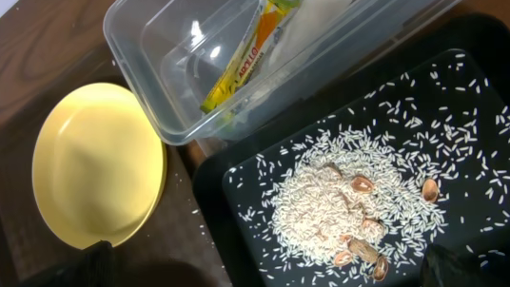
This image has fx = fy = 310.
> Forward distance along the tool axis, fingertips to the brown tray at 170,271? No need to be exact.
The approach depth from the fingertips to the brown tray at 170,271 is about 17 centimetres.
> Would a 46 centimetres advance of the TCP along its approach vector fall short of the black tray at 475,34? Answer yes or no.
no
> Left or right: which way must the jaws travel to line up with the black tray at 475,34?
Relative to the gripper, the black tray at 475,34 is on the right.
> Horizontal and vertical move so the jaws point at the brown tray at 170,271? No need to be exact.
Aiming the tool tip at the brown tray at 170,271 without moving forward requires 10 centimetres to the left and 17 centimetres down.
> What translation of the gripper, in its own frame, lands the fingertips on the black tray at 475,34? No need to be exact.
In the end effector's own frame, reaching the black tray at 475,34 takes a move of 16 centimetres to the right, 6 centimetres up and 19 centimetres forward.
